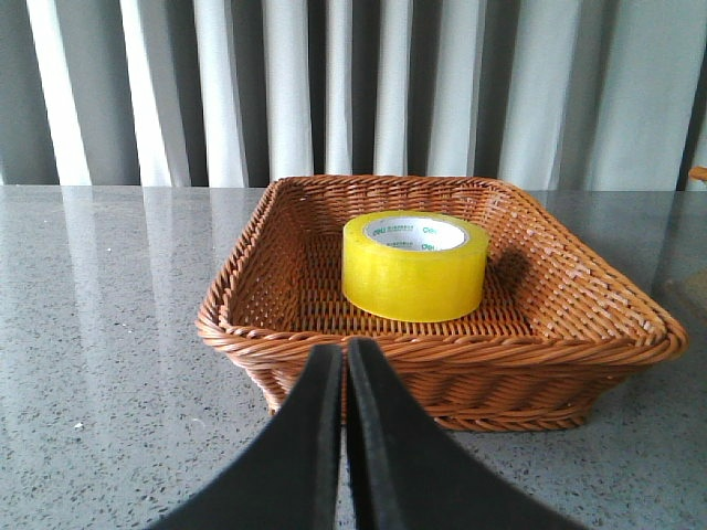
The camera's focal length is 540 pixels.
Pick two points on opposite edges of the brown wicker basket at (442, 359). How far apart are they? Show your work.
Actual size ≈ 24.3 cm
Edge pixels: (208, 289), (671, 315)
Size in pixels = √((671 − 208)² + (315 − 289)²) = 464 px
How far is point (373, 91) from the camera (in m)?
0.753
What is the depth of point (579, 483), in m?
0.267
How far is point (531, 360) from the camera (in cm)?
25.0
